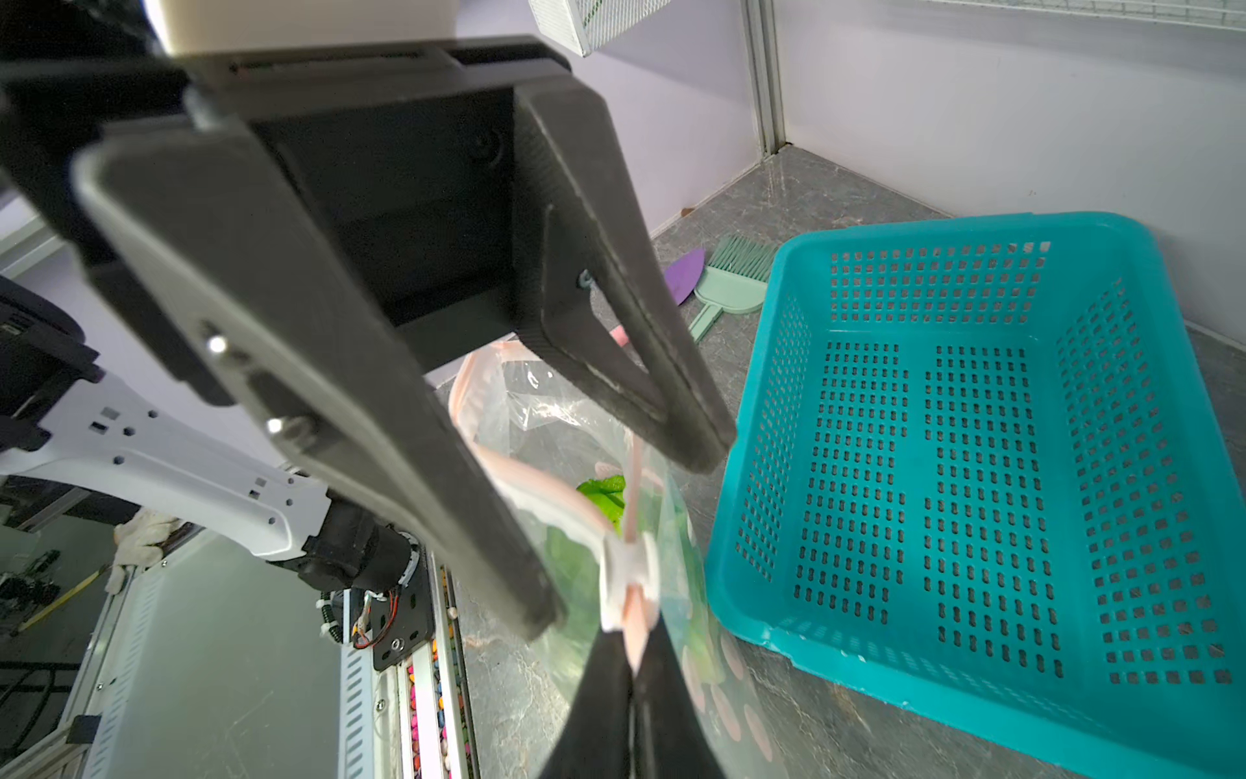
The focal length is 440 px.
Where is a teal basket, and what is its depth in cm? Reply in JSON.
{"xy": [980, 542], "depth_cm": 33.7}
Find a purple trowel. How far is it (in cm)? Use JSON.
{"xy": [685, 271], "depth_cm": 62.5}
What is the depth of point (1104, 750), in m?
0.20
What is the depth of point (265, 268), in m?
0.06
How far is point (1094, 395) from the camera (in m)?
0.33
